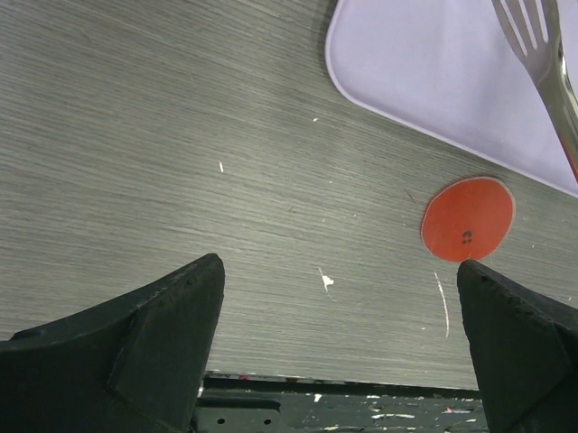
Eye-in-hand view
**Would pulling the lilac tray @ (423, 63) to the left bring it closer to the centre of the photo?**
Yes.

**Which side of the frame, right or left, holds the red coaster @ (470, 209)?**
Right.

